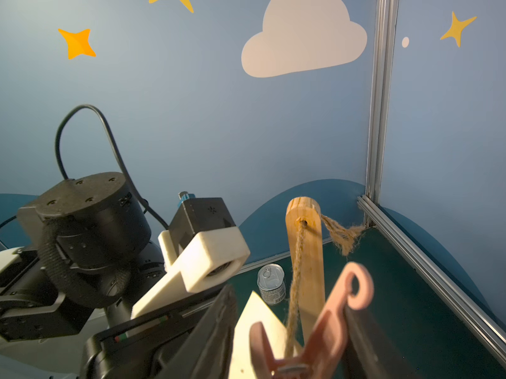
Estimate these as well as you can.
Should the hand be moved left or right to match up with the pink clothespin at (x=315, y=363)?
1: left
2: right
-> 2
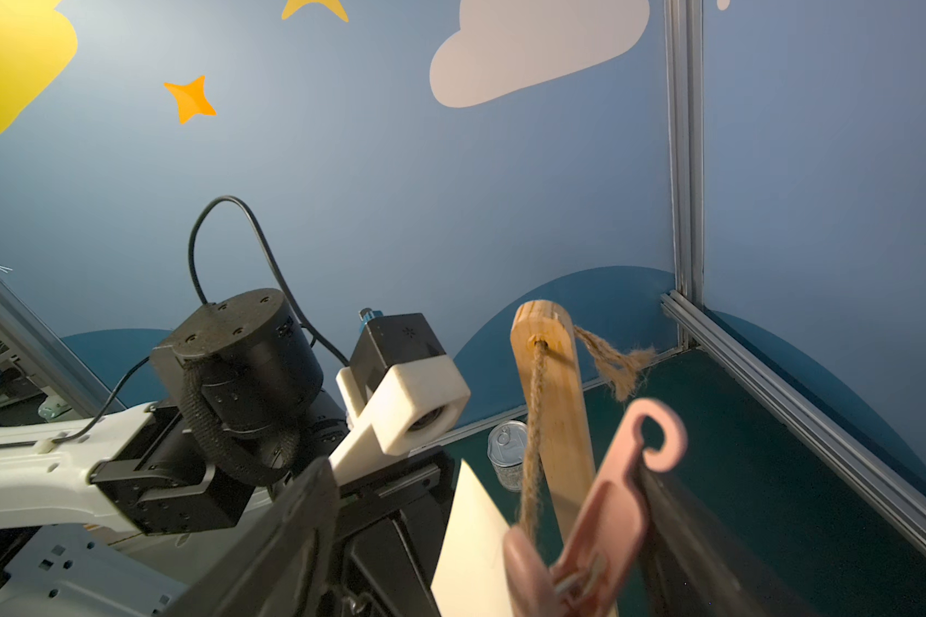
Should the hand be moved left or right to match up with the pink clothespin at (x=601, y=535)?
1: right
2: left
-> 1
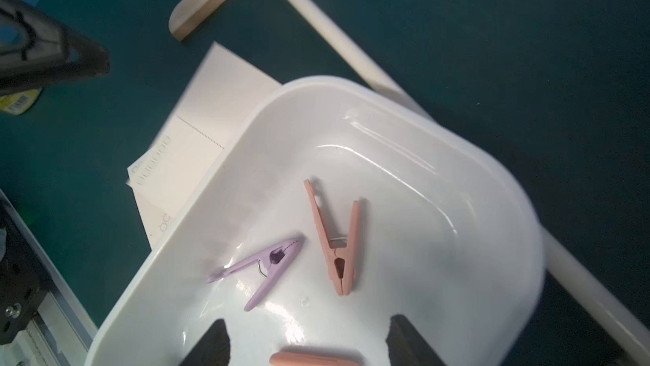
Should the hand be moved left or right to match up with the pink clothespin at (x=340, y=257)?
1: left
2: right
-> 2
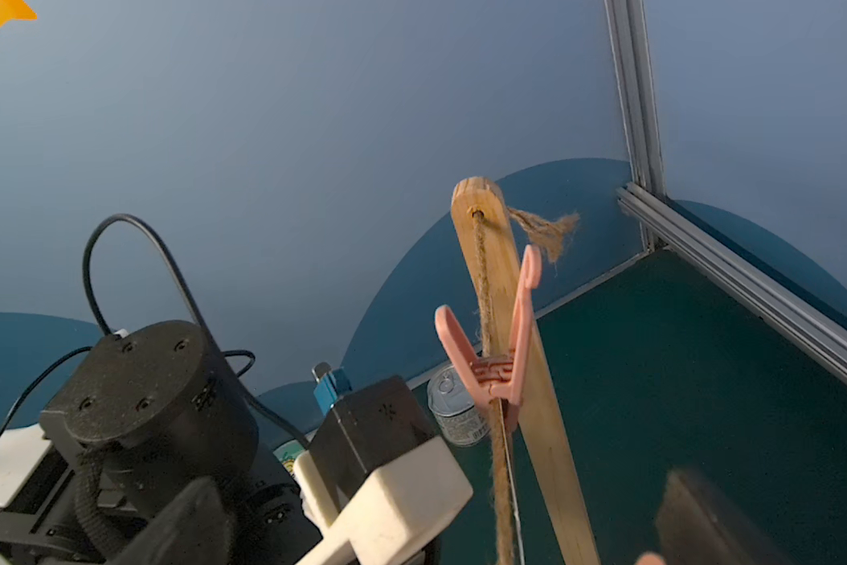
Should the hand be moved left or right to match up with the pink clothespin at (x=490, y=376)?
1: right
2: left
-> 1
